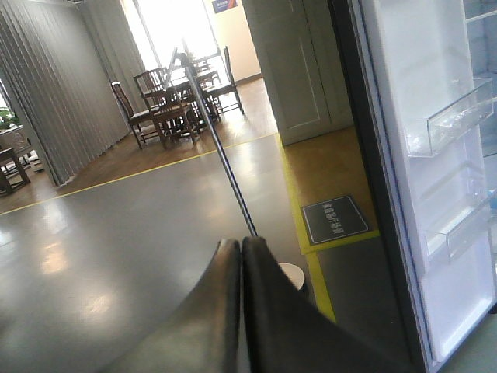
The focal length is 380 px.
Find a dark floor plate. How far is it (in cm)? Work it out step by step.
Position in the image: (335, 220)
Endpoints: (306, 227), (360, 212)
Size in pixels = sqrt((360 - 306)^2 + (227 - 212)^2) = 56 px
Physical size: about 29.7 cm
Depth = focal length * physical size / size in pixels = 380 * 29.7 / 56 = 201.5 cm
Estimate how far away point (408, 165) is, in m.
0.829
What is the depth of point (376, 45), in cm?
75.4
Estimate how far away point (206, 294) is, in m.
0.084
